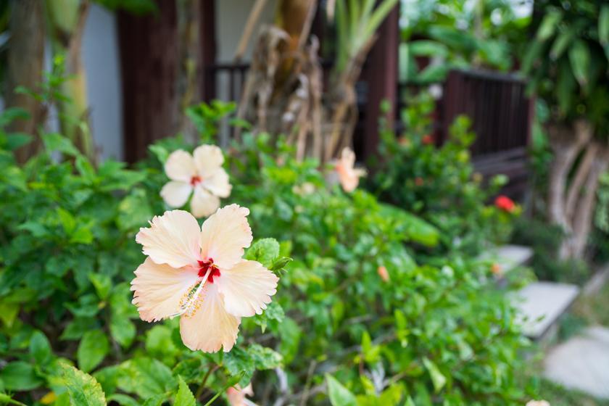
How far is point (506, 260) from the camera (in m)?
4.32
